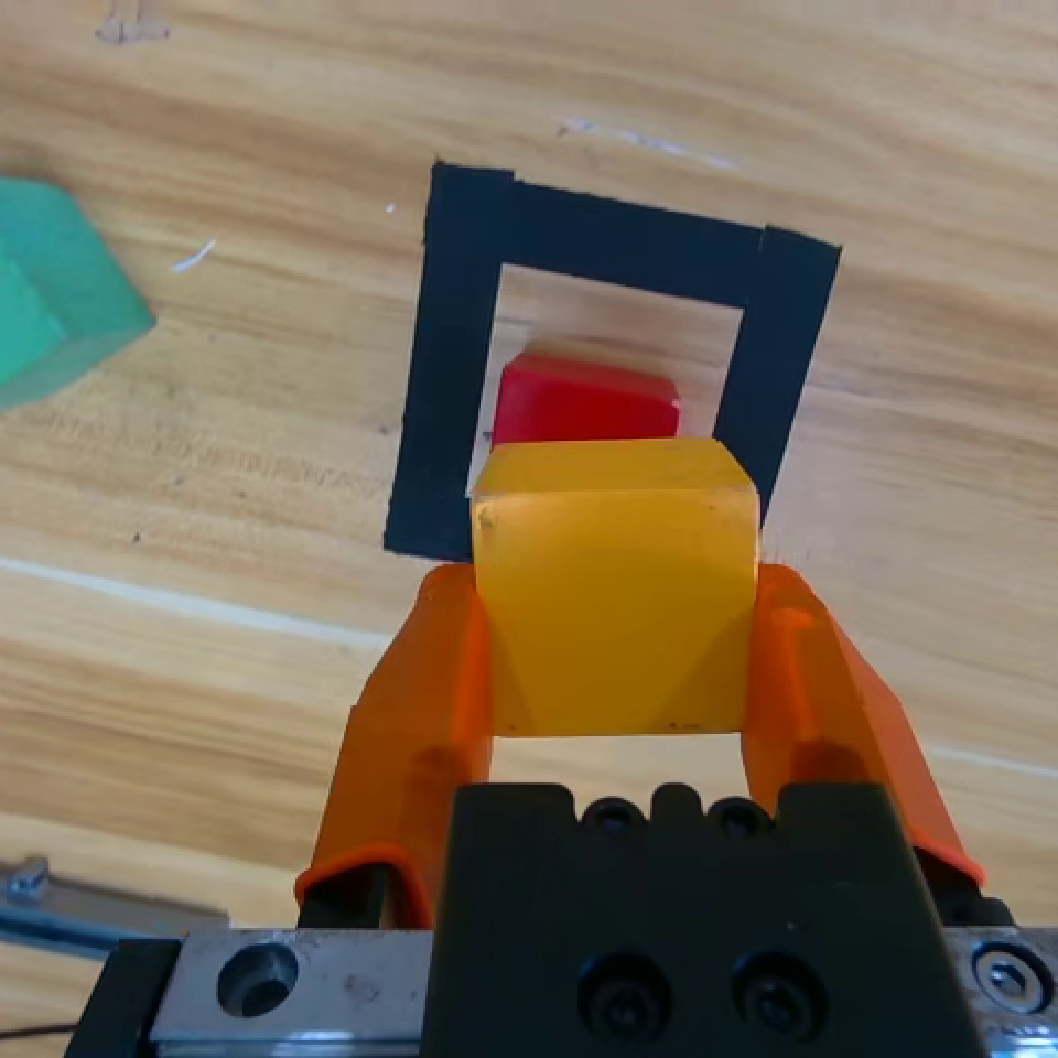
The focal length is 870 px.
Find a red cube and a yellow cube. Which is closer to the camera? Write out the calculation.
Red cube: pixel (583, 402), depth ≈ 18.7 cm
Yellow cube: pixel (616, 578), depth ≈ 12.6 cm
Compare the depths: 12.6 < 18.7
Closer to the camera: yellow cube
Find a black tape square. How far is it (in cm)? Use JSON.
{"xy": [448, 355], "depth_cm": 22.6}
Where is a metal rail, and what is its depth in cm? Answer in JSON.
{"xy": [5, 893], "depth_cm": 28.1}
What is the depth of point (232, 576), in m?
0.25
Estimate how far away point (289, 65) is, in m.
0.20
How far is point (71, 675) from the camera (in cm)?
26.3
